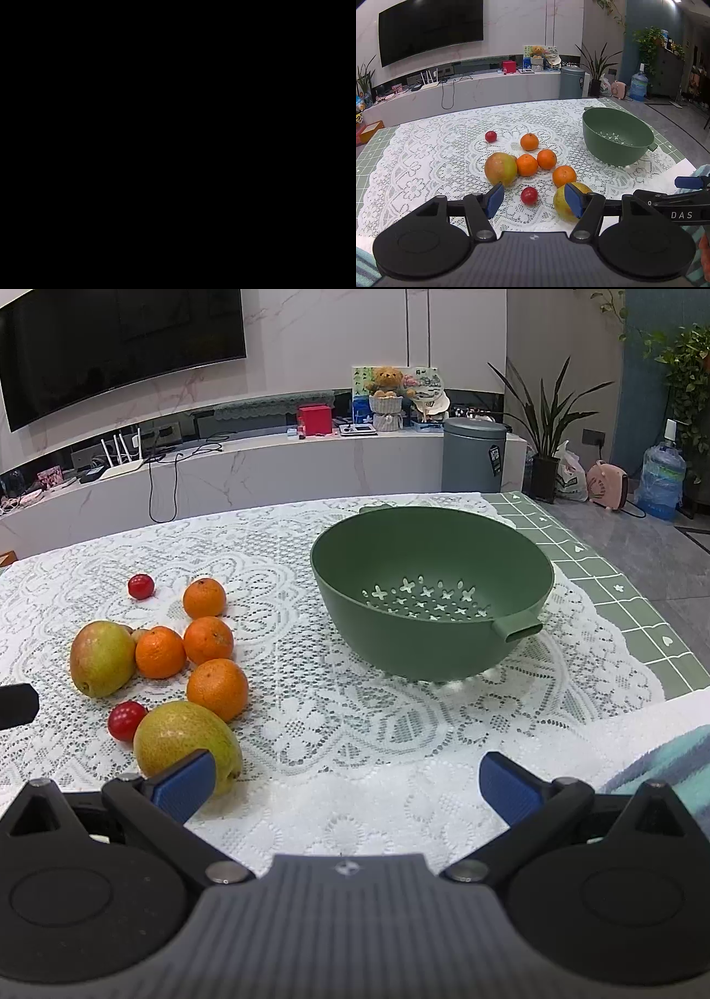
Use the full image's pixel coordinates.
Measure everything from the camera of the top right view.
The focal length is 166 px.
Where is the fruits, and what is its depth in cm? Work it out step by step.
Location: (527, 165)
Opposite edges: (526, 153), (529, 176)
Span in the image = √((529 - 526)² + (176 - 153)²) = 23 px
Physical span ≈ 4.6 cm
Distance from the camera = focal length · physical span / span in the image = 166 · 4.6 / 23 = 33.2 cm
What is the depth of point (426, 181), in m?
0.316
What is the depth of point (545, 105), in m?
0.649
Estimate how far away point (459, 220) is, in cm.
25.0
